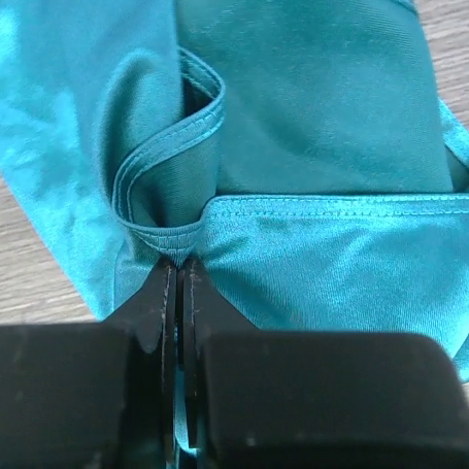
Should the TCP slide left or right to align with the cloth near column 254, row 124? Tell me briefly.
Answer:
I'm going with right.
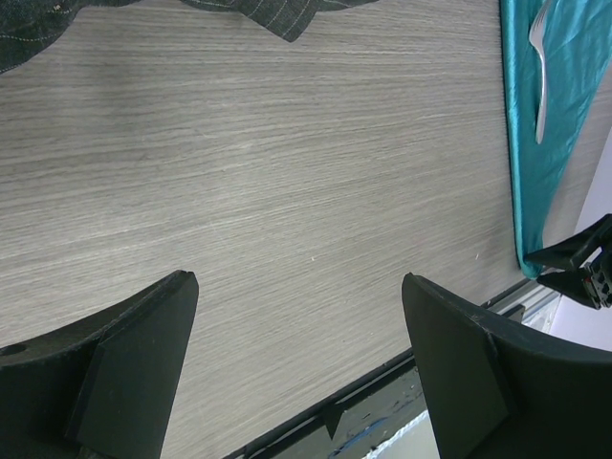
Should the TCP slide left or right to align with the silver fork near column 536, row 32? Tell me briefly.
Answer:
I'm going with right.
